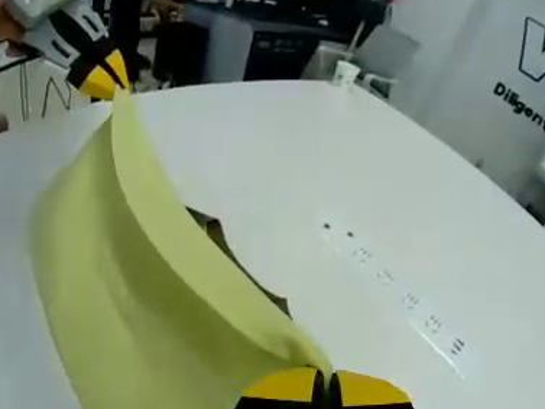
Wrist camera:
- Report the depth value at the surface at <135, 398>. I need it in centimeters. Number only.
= 17.7
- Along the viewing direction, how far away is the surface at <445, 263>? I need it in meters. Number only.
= 0.389
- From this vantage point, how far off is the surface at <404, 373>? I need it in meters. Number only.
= 0.252
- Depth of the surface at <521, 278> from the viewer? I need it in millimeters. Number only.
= 403
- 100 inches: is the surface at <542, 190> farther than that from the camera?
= no
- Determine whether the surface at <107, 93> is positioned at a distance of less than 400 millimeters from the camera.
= yes
